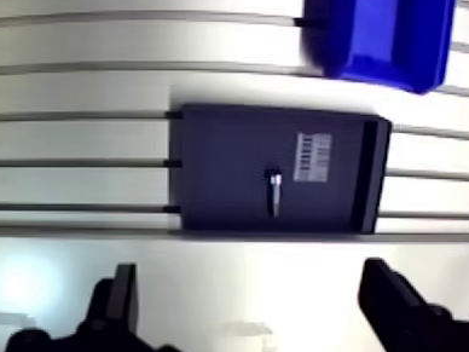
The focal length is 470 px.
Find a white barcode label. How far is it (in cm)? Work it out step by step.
Position in the image: (311, 156)
Endpoints: (310, 182), (315, 133)
Apparent size = √((315 − 310)² + (182 − 133)²) = 49 px
Real size ≈ 5.1 cm
Depth = focal length × real size ÷ apparent size = 470 × 5.1 ÷ 49 = 48.9 cm
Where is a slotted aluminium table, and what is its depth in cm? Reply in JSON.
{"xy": [22, 132], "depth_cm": 45.9}
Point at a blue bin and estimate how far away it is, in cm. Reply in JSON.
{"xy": [382, 32], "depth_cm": 40.9}
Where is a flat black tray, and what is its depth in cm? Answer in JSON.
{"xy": [221, 168], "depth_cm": 46.6}
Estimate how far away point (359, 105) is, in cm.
44.1
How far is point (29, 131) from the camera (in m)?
0.458
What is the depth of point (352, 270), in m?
0.504
